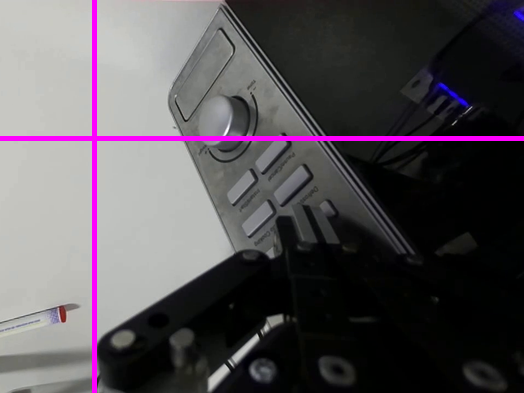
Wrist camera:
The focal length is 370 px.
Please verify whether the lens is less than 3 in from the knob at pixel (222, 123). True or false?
false
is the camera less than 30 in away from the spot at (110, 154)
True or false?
true
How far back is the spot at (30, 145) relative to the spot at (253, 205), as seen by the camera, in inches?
2.7 in
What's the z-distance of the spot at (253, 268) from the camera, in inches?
4.6 in
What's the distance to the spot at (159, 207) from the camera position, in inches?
15.9 in
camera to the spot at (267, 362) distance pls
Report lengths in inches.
3.1 in
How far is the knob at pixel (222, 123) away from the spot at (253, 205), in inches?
1.9 in
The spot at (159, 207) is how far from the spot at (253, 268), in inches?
12.1 in
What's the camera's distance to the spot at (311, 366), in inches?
2.9 in
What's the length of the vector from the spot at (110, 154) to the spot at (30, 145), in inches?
2.5 in
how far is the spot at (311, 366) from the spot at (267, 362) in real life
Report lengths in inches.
0.4 in
